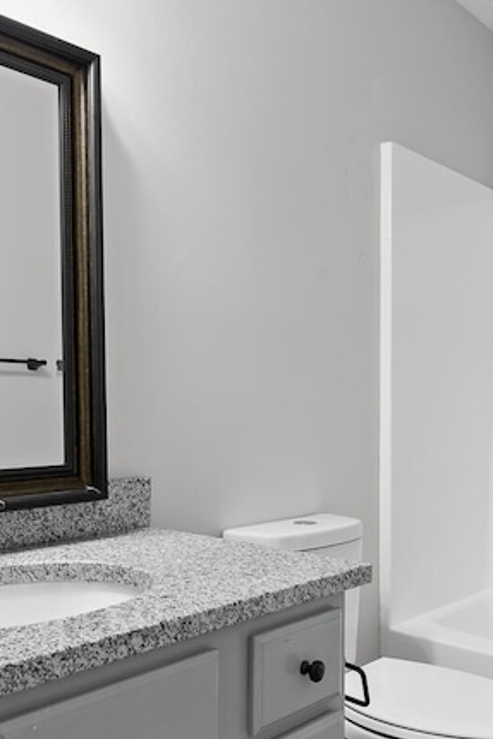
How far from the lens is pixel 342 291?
7.77 feet

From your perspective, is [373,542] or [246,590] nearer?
[246,590]

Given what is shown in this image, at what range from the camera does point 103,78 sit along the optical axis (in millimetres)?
1753

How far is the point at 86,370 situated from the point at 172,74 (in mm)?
701

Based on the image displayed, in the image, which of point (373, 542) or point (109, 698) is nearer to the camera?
point (109, 698)

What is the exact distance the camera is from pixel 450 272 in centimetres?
282

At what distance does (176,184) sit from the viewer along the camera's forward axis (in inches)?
74.6

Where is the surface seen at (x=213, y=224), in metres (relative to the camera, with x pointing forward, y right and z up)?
(1.98, -0.07, 0.33)

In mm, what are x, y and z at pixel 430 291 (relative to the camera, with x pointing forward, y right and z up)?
(2705, 579, 239)

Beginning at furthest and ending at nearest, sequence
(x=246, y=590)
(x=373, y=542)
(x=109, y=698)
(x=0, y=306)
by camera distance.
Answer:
(x=373, y=542) → (x=0, y=306) → (x=246, y=590) → (x=109, y=698)

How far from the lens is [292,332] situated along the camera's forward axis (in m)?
2.20

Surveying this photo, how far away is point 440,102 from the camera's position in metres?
2.83

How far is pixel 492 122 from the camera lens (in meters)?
3.16

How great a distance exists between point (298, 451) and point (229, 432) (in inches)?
10.7

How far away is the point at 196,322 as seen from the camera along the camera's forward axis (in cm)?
193

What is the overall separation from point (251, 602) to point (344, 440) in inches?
49.9

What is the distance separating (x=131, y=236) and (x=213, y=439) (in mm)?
490

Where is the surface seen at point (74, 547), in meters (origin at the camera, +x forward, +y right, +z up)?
(1.53, -0.31, -0.32)

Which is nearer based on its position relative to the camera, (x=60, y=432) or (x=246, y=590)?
(x=246, y=590)

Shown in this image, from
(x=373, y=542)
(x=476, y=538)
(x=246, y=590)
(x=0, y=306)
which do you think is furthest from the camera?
(x=476, y=538)

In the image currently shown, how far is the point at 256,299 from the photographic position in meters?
2.09

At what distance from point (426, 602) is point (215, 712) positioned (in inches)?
66.0

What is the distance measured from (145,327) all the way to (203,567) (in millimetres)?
637
